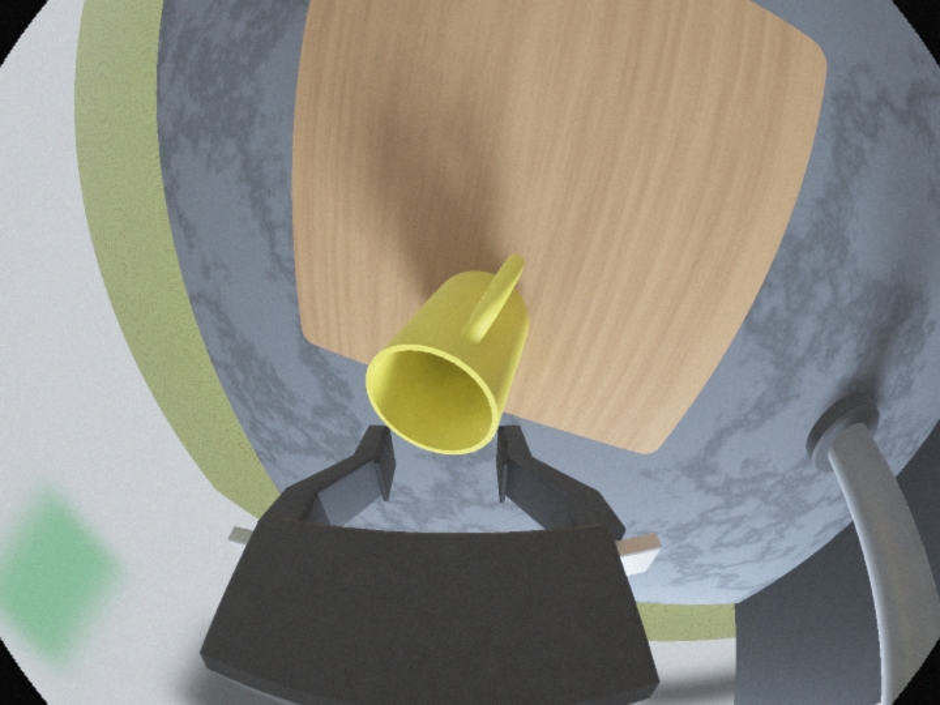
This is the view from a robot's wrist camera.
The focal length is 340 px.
Where does the surface at (290,273) lie vertically with respect to the gripper's line of approach, according to the wrist camera?
(A) down by 4 cm
(B) up by 4 cm
(B)

fingertips to the surface at (353,299), forward component along the gripper's axis only?
(A) 4 cm
(B) 17 cm
(C) 8 cm
(D) 35 cm
(B)

which way to nudge the arm for the surface at (572,111), left or right
(A) left
(B) right
(B)

